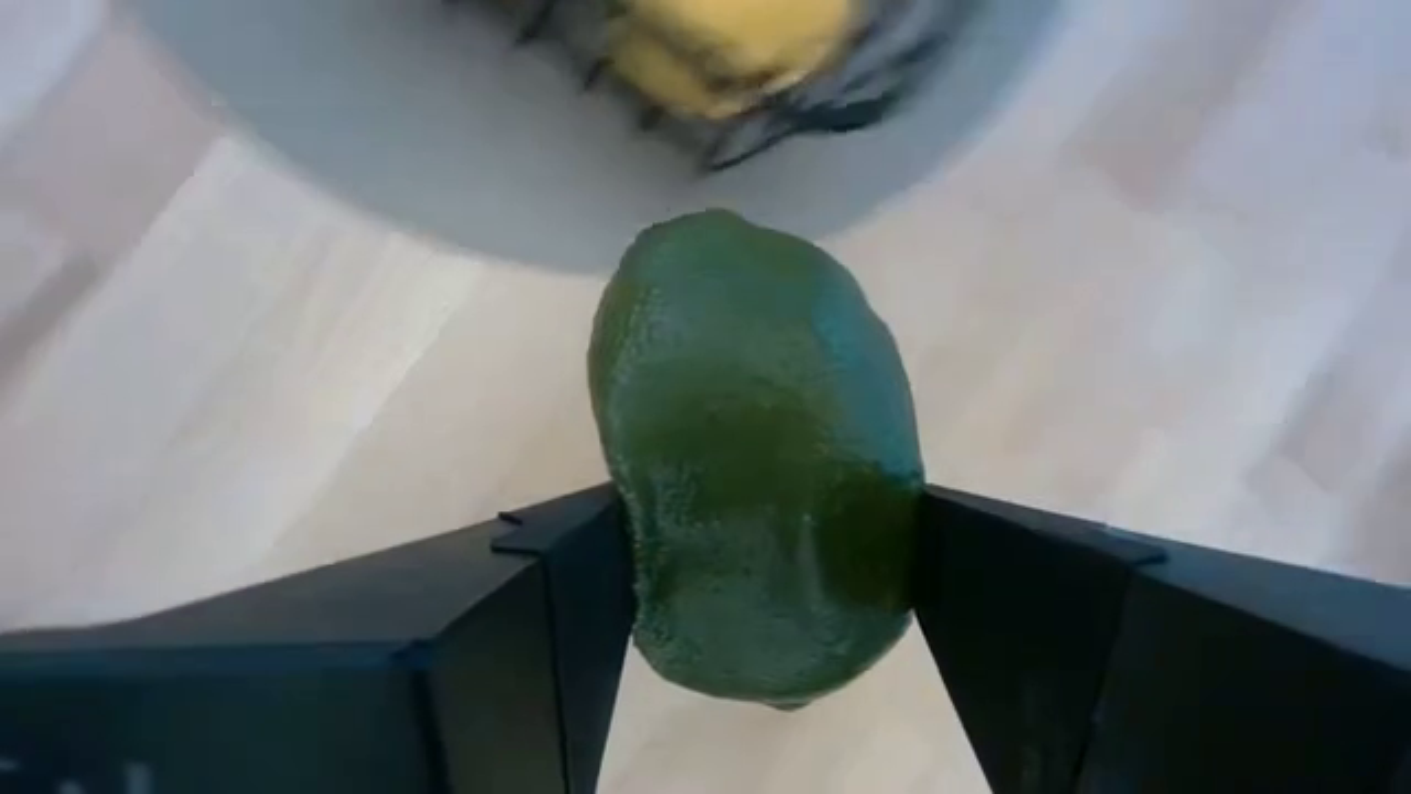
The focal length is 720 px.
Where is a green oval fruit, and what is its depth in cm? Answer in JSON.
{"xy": [746, 376], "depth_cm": 8.9}
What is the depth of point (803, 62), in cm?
16.3
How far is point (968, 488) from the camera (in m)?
0.26
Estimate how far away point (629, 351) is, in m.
0.09
